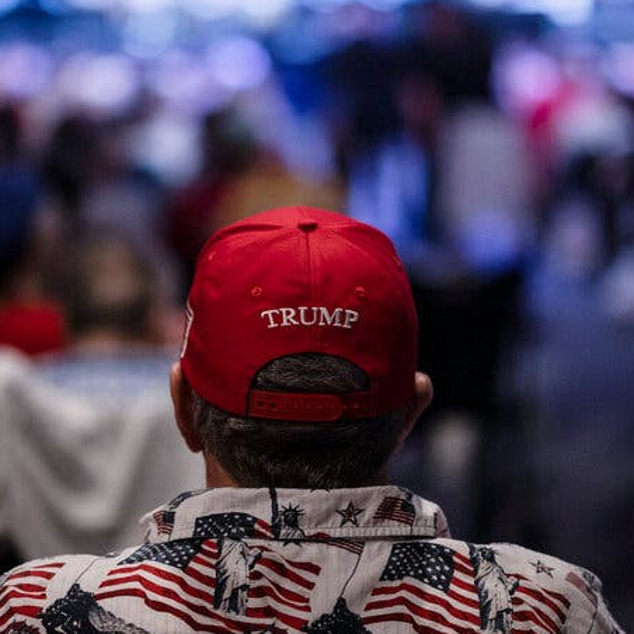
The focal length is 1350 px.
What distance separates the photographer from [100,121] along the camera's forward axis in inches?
358

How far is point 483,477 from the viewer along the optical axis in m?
5.03

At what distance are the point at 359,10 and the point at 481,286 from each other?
5901 millimetres

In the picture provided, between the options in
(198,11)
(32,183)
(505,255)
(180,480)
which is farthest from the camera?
(198,11)

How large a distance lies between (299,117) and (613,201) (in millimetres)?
2795

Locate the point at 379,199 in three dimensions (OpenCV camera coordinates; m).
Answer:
(0.36, -0.68, 7.82)

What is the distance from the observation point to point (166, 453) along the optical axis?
266cm

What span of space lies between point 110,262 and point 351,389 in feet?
6.13

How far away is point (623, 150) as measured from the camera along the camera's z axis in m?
11.8

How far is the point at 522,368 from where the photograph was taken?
7.56 m

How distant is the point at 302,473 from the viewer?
117 centimetres

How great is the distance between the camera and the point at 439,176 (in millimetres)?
7025

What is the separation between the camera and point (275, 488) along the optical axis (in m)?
1.15

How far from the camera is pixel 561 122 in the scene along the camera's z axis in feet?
42.2

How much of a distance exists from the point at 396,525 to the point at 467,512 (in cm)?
388

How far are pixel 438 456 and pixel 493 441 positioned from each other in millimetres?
717

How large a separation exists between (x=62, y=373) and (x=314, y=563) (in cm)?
170

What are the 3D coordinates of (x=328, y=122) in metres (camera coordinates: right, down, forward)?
(0.08, -1.30, 9.03)

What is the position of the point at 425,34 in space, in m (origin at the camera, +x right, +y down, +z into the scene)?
(0.66, -1.70, 8.16)

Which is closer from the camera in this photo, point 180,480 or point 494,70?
point 180,480

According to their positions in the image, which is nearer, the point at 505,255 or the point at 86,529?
the point at 86,529

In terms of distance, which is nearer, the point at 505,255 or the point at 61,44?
the point at 505,255

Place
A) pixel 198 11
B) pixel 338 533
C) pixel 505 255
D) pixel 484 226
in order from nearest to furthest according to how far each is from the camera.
pixel 338 533 → pixel 505 255 → pixel 484 226 → pixel 198 11
